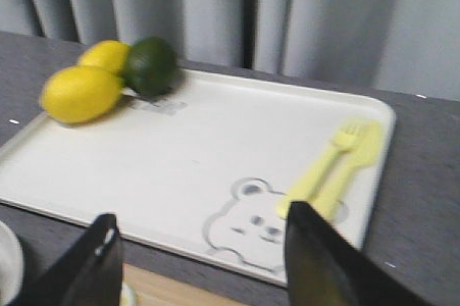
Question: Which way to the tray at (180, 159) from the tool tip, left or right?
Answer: Left.

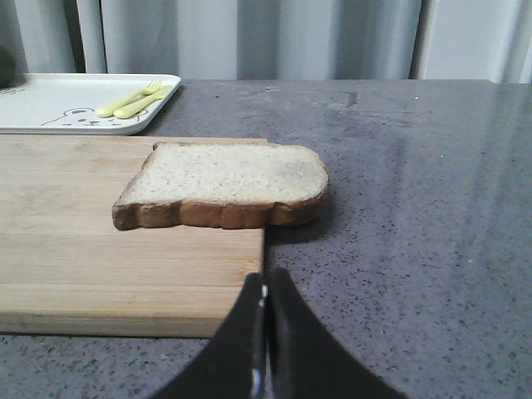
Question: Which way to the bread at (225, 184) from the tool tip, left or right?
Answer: Left.

